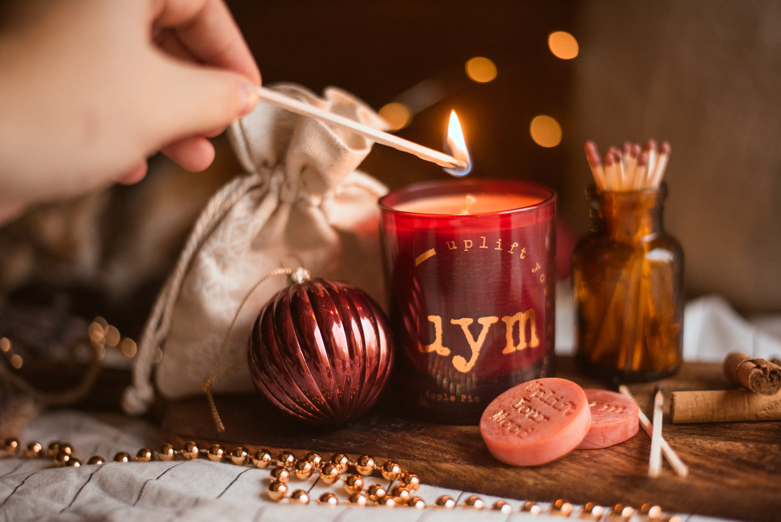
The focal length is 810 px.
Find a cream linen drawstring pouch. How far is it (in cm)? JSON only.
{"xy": [263, 240], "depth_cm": 35.3}
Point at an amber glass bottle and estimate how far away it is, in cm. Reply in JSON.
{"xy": [628, 288], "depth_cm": 33.9}
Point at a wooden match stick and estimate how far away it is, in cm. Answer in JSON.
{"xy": [362, 130], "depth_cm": 30.1}
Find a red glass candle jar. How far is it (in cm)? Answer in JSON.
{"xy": [468, 291], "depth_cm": 30.9}
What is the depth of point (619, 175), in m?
0.338
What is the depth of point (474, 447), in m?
0.306
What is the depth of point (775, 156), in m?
0.423
